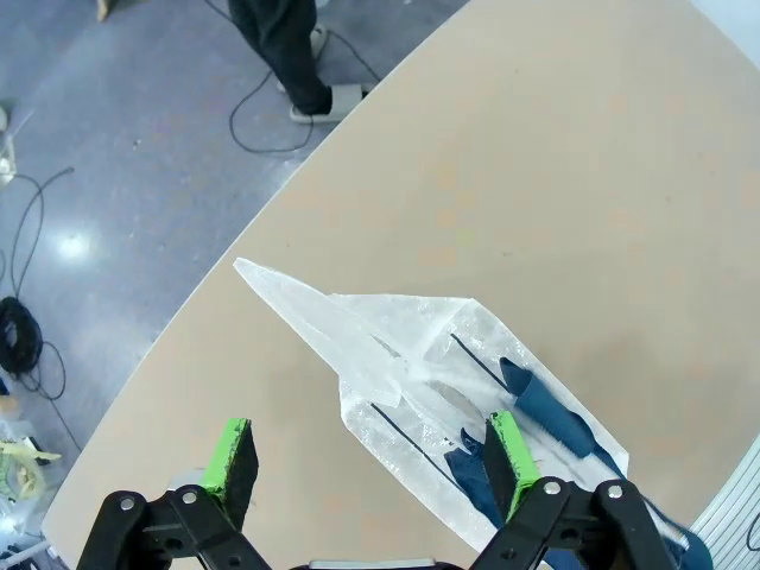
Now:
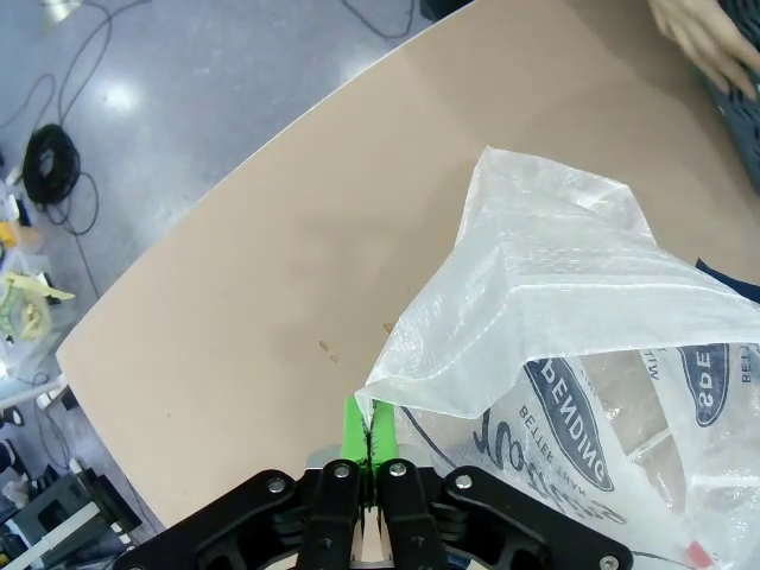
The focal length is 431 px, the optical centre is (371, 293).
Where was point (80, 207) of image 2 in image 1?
[49, 373]
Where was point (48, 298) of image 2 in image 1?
[37, 460]
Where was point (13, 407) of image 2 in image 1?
[29, 559]
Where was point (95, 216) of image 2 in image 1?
[64, 381]
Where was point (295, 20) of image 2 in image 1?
[198, 173]
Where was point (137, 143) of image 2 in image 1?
[86, 310]
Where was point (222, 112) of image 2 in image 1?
[153, 272]
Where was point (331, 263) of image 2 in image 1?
[197, 460]
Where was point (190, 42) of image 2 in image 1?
[113, 208]
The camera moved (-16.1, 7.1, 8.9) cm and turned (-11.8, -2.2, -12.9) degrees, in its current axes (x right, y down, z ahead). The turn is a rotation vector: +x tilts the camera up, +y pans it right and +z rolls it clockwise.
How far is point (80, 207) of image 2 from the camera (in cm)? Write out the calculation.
In image 1: (49, 373)
Lens distortion: too large to triangulate
Depth ≈ 140.6 cm
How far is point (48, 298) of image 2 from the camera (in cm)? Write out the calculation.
In image 1: (37, 460)
Lens distortion: too large to triangulate
Depth ≈ 139.8 cm
